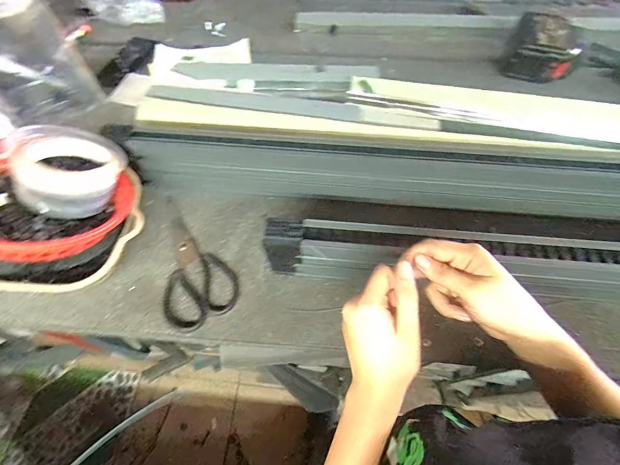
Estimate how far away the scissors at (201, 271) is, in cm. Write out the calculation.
Opposite edges: (174, 198), (170, 325)
True size across the view ≈ 18.2 cm
Size in the image = √((174 − 170)² + (325 − 198)²) = 127 px
Focal length ≈ 330 px
Distance = focal length × true size ÷ size in the image = 330 × 18.2 ÷ 127 = 47.3 cm
